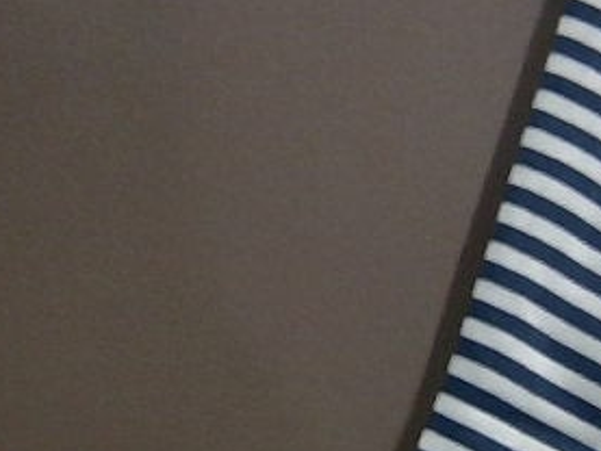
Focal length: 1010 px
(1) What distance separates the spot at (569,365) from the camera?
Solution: Its depth is about 158 mm.
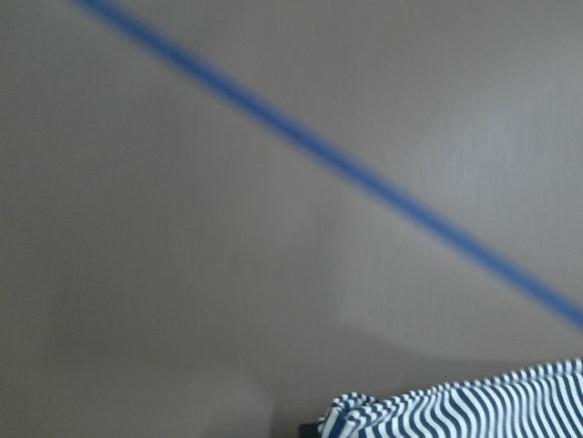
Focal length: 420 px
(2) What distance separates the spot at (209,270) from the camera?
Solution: Its depth is about 200 mm.
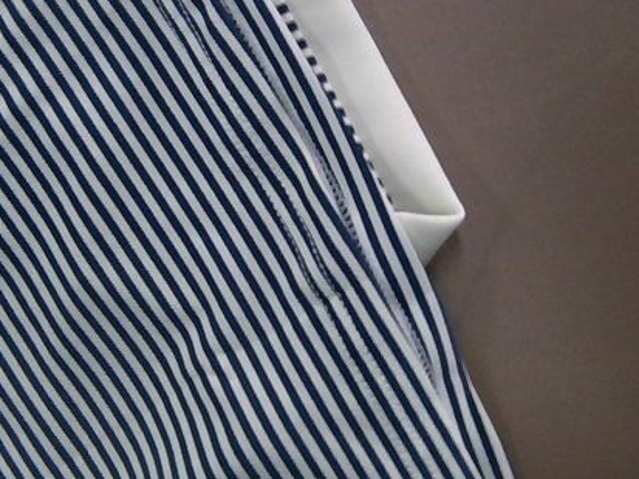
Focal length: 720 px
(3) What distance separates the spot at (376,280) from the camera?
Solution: Its depth is about 240 mm.
